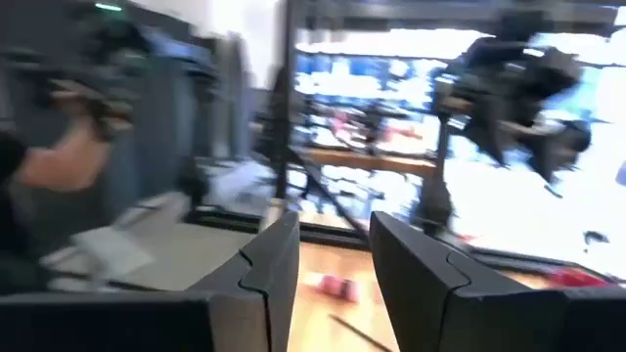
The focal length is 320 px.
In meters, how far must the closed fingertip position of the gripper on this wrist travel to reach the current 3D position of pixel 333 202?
0.651

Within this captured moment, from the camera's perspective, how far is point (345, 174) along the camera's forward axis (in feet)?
6.261

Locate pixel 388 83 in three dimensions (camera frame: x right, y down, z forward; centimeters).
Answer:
(76.3, -88.7, 313.4)

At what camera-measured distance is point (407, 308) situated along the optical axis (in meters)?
0.080

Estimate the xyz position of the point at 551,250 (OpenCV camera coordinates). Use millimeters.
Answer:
(616, 199, 810)

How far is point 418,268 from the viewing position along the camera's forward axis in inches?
2.88

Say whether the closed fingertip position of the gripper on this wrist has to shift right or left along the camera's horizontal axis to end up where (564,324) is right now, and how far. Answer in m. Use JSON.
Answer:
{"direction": "right", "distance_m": 0.019}

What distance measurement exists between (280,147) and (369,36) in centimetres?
296.9

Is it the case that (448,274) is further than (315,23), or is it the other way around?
(315,23)

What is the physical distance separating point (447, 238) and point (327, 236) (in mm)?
286

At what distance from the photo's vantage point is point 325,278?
0.605m

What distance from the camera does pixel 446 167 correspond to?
706 mm

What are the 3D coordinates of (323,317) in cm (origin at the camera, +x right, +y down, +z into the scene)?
(2.0, 24.6, 54.4)

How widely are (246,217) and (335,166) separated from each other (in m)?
1.017

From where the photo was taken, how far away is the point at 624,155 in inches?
106.90

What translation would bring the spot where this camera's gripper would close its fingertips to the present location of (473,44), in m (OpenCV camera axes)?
(0.206, -0.191, 0.312)

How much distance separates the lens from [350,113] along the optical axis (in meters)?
2.387

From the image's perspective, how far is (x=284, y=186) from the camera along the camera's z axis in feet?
2.527

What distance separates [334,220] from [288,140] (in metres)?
0.294

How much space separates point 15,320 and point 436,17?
12.915 ft

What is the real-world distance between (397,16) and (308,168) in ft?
10.485

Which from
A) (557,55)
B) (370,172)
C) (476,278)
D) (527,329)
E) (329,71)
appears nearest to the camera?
(527,329)

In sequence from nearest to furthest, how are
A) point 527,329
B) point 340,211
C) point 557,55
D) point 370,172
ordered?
point 527,329 < point 557,55 < point 340,211 < point 370,172

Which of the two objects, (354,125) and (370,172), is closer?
(370,172)

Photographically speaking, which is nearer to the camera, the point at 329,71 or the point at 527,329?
the point at 527,329

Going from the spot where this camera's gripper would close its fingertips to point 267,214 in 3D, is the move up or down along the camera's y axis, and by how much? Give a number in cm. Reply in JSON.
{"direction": "down", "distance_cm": 7.9}

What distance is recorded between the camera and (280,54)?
688 millimetres
